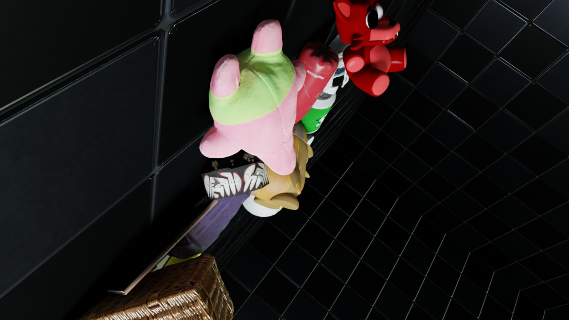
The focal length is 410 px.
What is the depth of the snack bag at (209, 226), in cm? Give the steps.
Edge pixels: (242, 194), (181, 258)
Actual size ≈ 17.7 cm
Size in pixels = √((242 − 181)² + (258 − 194)²) = 88 px
Depth = focal length × actual size / size in pixels = 410 × 17.7 / 88 = 82.5 cm
